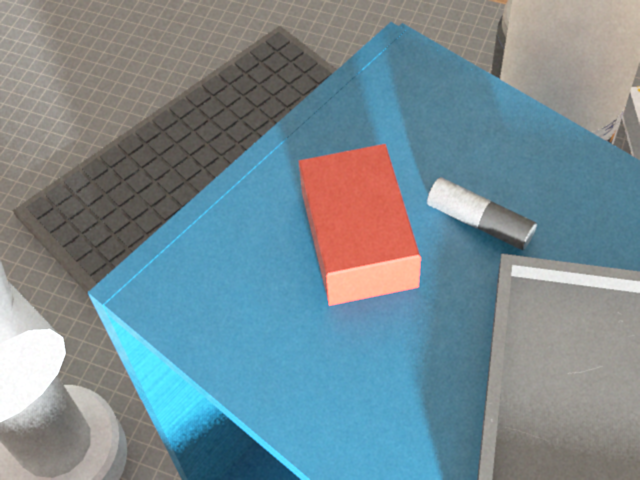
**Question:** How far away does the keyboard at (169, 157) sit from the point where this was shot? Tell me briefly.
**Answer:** Maybe 84.7 cm.

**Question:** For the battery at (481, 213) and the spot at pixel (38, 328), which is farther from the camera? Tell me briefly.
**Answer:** That would be the spot at pixel (38, 328).

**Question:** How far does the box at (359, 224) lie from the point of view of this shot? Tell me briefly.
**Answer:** 43.5 cm.

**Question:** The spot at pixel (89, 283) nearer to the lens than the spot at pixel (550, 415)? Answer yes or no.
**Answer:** No.

